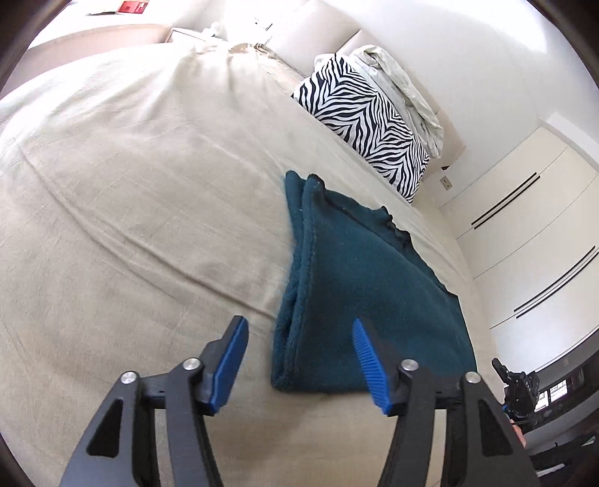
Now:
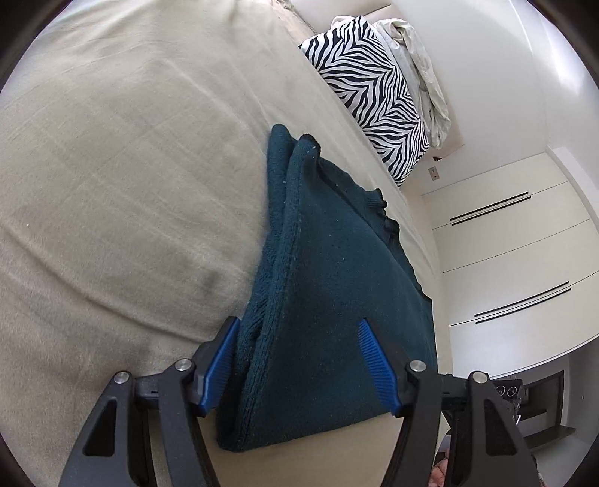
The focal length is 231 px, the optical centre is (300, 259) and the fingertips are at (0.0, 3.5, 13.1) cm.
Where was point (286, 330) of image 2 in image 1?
[314, 307]
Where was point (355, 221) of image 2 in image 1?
[364, 233]
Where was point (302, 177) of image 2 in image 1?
[313, 205]
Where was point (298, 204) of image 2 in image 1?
[312, 223]
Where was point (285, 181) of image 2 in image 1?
[301, 209]
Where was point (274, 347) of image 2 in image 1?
[304, 321]
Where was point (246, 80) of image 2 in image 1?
[258, 141]
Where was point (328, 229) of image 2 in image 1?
[340, 239]
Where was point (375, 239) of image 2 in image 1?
[383, 245]
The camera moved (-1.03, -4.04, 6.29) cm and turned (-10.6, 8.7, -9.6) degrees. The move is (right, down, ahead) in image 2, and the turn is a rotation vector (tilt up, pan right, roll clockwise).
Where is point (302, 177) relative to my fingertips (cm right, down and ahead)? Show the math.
In image 1: (313, 205)
Lens distortion: too large to triangulate
Depth ≈ 17.3 cm
Right of the camera ≈ 0.2 cm
Down from the camera ≈ -6.5 cm
From the fingertips = (right, down, depth) − fingertips = (0.2, -6.5, 17.3) − (0.0, 3.5, 13.1) = (0.2, -10.0, 4.2) cm
If I closed now, would that point be between the fingertips? no
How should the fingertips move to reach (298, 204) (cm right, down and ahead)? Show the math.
In image 1: (312, 223)
Lens distortion: small
With the camera's turn undone = (312, 223) rotated by (10.6, -8.7, 9.6) degrees = (286, 177)
Disparity in y = 177 − 204 = -27 px
Pixels from centre = 177 − 259 = -82 px
Depth = (focal length × move down − pixels from centre × move ahead) / disparity = (231 × (-4.04) − (-82) × 6.29) / (-27) = (-933.24 − (-515.78)) / (-27) = -417.46 / (-27) = 15.5 cm
Right of the camera = (x − centre x) × depth / focal length = (298 − 300) × 15.5 / 231 = -0.1 cm
Down from the camera = (y − centre y) × depth / focal length = (204 − 259) × 15.5 / 231 = -3.7 cm
From the fingertips = (right, down, depth) − fingertips = (-0.1, -3.7, 15.5) − (0.0, 3.5, 13.1) = (-0.1, -7.2, 2.4) cm
If I closed now, would that point be between the fingertips? no
